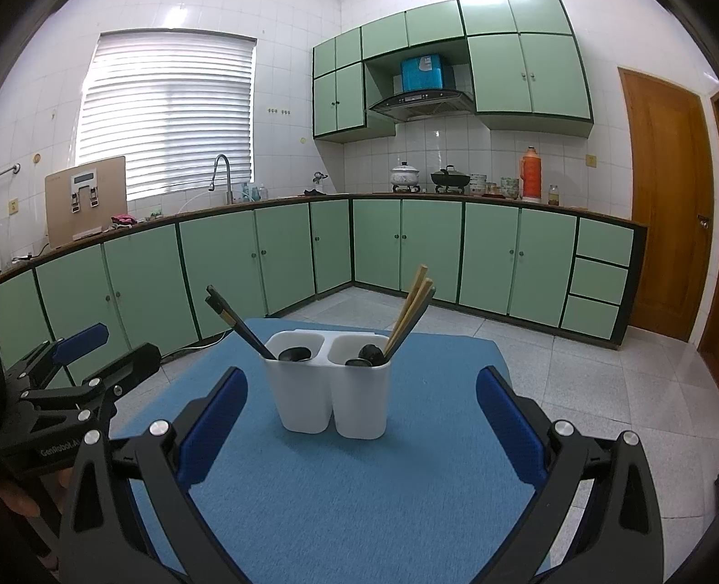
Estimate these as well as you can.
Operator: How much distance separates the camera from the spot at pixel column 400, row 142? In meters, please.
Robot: It's roughly 2.270m from the lens.
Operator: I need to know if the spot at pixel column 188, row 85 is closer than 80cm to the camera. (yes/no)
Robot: no
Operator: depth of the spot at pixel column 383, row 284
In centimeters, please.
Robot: About 221.8cm.
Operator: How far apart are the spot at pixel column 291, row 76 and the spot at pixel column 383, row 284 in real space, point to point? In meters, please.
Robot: approx 2.102m
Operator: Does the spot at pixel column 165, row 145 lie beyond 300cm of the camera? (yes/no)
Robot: no
